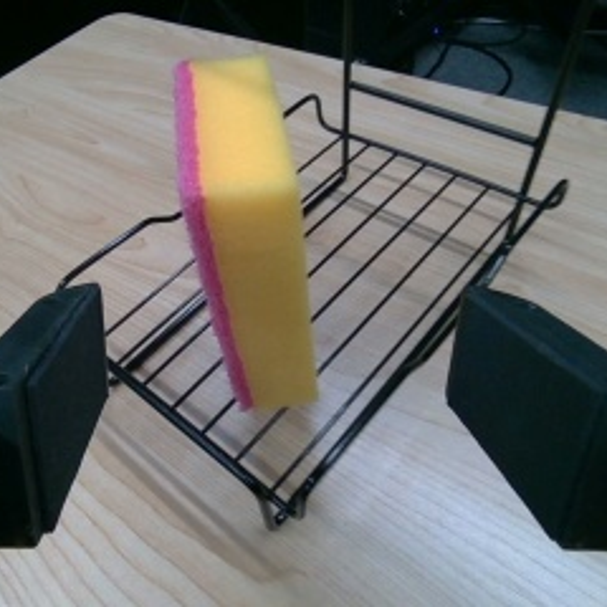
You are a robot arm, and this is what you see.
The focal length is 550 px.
**From where this photo was taken, how far away is the sponge in cm?**
13.9 centimetres

**open gripper how much for the sponge in cm?**
2.8 centimetres

**Please estimate the real-world length of the sponge, taking its longest visible dimension. Use cm.**
11.8 centimetres

